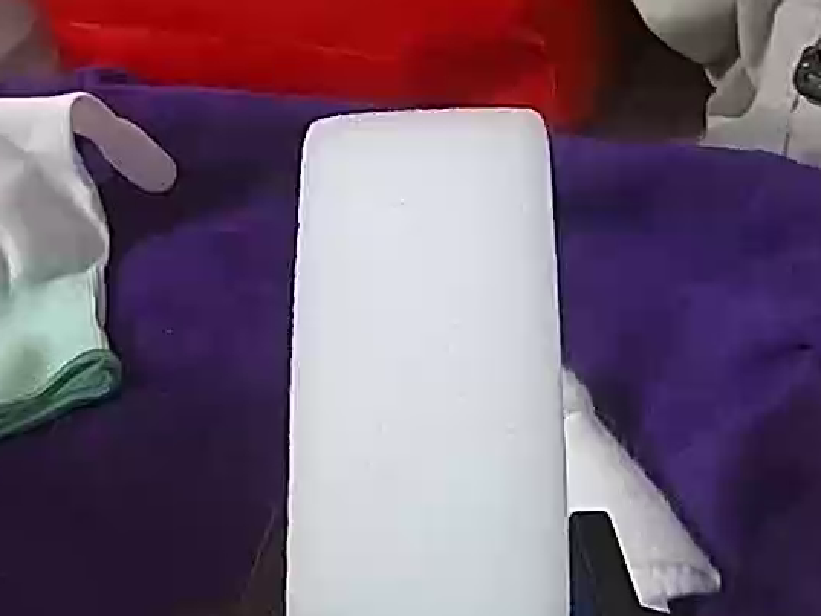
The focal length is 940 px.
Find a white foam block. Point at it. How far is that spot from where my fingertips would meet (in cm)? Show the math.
Where the fingertips would meet: pixel (449, 556), depth ≈ 12.9 cm
White foam block: pixel (425, 433), depth ≈ 10.4 cm
Ahead = object depth - fingertip depth = 10.4 - 12.9 = -2.5 cm
Right of the fingertips ≈ -0.3 cm
Down from the fingertips ≈ -2.1 cm
Total distance = sqrt(ahead^2 + right^2 + down^2) = sqrt((-2.5)^2 + (-0.3)^2 + (-2.1)^2) = 3.3 cm
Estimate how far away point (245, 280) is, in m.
0.31
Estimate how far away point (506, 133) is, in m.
0.12
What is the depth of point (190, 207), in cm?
32.8
